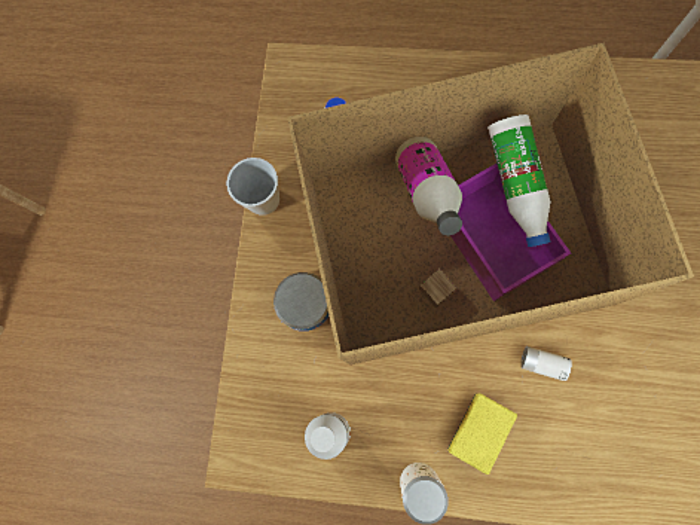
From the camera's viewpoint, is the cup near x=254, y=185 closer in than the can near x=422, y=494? no
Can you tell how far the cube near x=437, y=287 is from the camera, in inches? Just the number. 32.5
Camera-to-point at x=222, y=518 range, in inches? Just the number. 61.1
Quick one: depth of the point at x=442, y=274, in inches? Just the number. 32.7
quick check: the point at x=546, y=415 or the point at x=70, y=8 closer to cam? point at x=546, y=415
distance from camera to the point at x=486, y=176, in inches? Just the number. 33.0
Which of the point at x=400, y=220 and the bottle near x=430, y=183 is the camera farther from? point at x=400, y=220
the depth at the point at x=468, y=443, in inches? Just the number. 31.2
